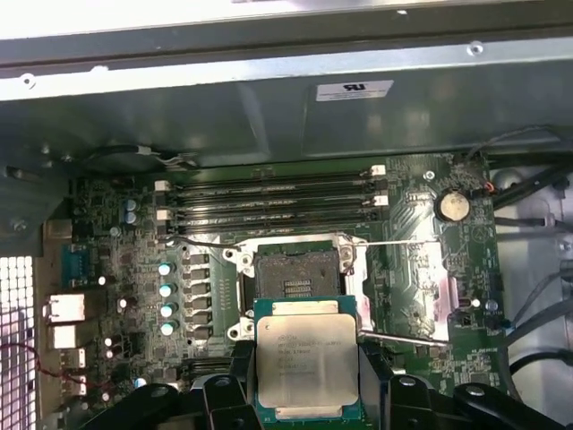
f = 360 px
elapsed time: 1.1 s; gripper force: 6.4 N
Query: Report the depth value at the cpu near column 307, row 362. (Unit: inches)
Result: 6.0 inches
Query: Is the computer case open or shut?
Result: The computer case is open.
Query: How far back from the lens is pixel column 332, row 235, in inches?
Result: 9.9 inches
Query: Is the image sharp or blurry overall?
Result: Blurry
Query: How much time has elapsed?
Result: 1.1 s
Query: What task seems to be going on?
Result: installing or removing a CPU
Query: Tell me the distance between the camera and the locking lever near column 403, row 339. (Unit: inches)
Result: 9.0 inches
